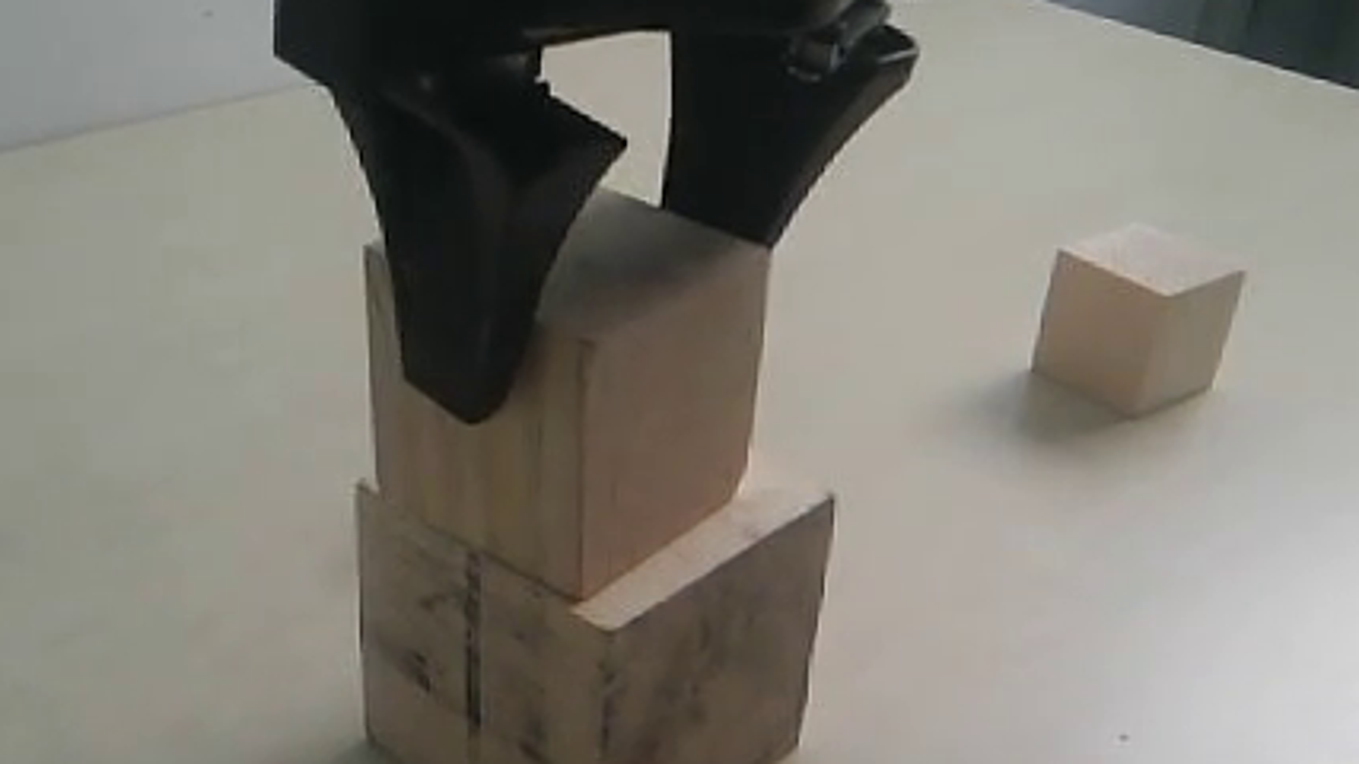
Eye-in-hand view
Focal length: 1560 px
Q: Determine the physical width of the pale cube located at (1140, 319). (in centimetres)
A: roughly 6.9 centimetres
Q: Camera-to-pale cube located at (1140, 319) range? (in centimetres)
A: roughly 55.0 centimetres
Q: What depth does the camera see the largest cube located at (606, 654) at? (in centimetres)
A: roughly 32.1 centimetres
